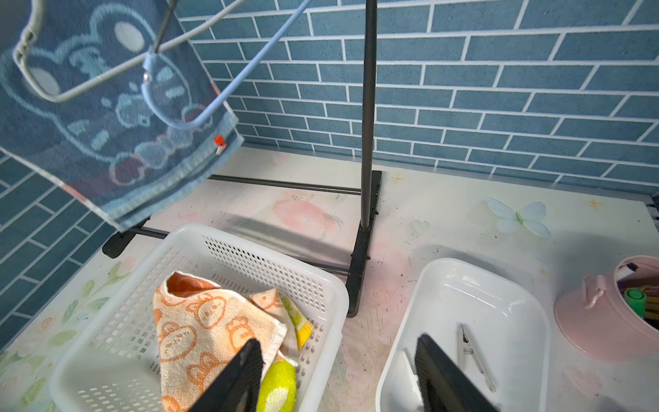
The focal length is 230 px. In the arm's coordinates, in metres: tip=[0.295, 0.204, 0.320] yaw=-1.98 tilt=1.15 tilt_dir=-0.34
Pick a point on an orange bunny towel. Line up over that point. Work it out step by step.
Orange bunny towel: at (207, 321)
Where the gripper would land: (367, 396)
Offset right in the image ≈ -0.227 m
Offset up in the image ≈ 0.080 m
Image right, in the arm's axes = (cos(yaw), sin(yaw)) = (cos(-1.98), sin(-1.98)) = (-0.398, -0.917)
Image up, in the arm's axes = (-sin(yaw), cos(yaw)) = (0.917, -0.398)
Move = offset right × image right + offset up × image up = -0.227 × (-0.398, -0.917) + 0.080 × (0.917, -0.398) = (0.164, 0.176) m
Target = tip + move = (0.295, 0.204) + (0.164, 0.176) = (0.459, 0.380) m
Distance to move = √(0.164² + 0.176²) = 0.241 m
Lined up before moving (within 0.02 m)? 0.241 ≥ 0.02, so no
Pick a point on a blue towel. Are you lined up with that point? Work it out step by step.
Blue towel: at (99, 145)
Where the gripper would land: (367, 396)
Offset right in the image ≈ -0.352 m
Offset up in the image ≈ 0.261 m
Image right, in the arm's axes = (cos(yaw), sin(yaw)) = (cos(-1.98), sin(-1.98)) = (-0.398, -0.917)
Image up, in the arm's axes = (-sin(yaw), cos(yaw)) = (0.917, -0.398)
Move = offset right × image right + offset up × image up = -0.352 × (-0.398, -0.917) + 0.261 × (0.917, -0.398) = (0.379, 0.219) m
Target = tip + move = (0.295, 0.204) + (0.379, 0.219) = (0.674, 0.423) m
Distance to move = √(0.379² + 0.219²) = 0.438 m
Lined up (within 0.02 m)? 0.438 ≥ 0.02, so no
